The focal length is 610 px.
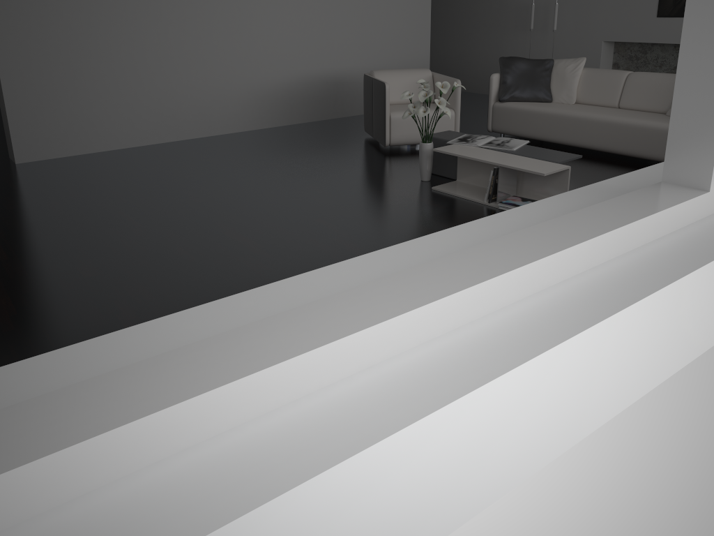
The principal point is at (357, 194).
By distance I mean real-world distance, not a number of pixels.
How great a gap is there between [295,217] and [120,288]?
1315 mm

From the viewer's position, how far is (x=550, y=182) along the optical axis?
4180 millimetres

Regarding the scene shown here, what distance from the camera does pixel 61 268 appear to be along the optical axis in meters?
3.34

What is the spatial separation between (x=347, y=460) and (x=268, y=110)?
19.9 feet

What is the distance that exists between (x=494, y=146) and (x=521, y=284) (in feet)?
12.0

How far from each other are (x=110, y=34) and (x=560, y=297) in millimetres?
5806

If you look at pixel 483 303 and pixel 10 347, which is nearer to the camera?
pixel 483 303

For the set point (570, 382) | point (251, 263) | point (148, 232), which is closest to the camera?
point (570, 382)

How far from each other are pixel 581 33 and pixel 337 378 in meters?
8.23

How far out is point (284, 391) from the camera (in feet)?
2.46

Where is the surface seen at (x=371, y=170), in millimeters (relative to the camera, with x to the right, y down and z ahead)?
(128, -201, 5233)

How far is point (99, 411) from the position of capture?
65 centimetres

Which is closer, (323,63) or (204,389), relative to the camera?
(204,389)

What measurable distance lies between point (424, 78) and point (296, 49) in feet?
5.49

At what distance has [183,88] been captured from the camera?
6.43m

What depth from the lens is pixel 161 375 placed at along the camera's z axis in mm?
714

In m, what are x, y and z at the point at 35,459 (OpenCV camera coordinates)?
(-0.31, 0.25, 0.58)

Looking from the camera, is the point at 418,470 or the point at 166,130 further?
the point at 166,130

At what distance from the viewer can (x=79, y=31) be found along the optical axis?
5706mm

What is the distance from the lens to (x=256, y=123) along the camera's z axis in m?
7.05

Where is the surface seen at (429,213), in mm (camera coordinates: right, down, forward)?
(486, 128, 4138)

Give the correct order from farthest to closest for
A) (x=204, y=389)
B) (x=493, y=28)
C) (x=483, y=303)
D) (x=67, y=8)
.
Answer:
(x=493, y=28) → (x=67, y=8) → (x=483, y=303) → (x=204, y=389)

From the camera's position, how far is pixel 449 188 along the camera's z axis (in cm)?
464
